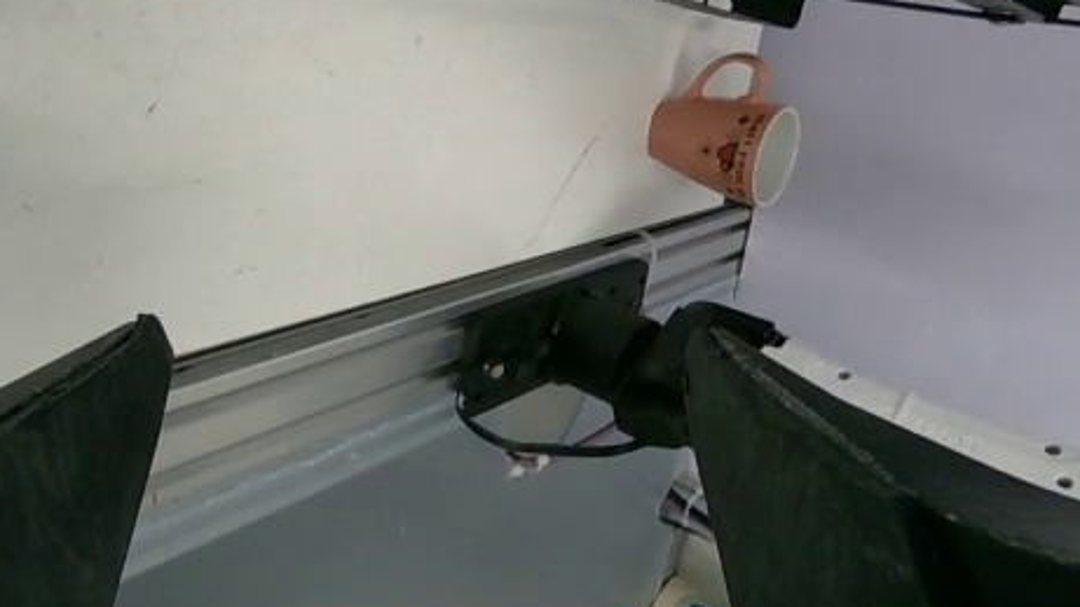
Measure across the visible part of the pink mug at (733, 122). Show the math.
Actual size: about 9.0 cm
Opposite edges: (679, 94), (795, 156)
Size in pixels = sqrt((795 - 679)^2 + (156 - 94)^2) = 132 px
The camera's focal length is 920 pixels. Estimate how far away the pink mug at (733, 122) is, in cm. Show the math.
Depth = focal length * actual size / size in pixels = 920 * 9.0 / 132 = 62.7 cm
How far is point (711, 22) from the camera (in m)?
0.675
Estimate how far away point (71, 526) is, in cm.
11.3
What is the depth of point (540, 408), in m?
0.649
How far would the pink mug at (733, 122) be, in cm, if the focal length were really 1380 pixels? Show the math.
Depth = focal length * actual size / size in pixels = 1380 * 9.0 / 132 = 94.1 cm
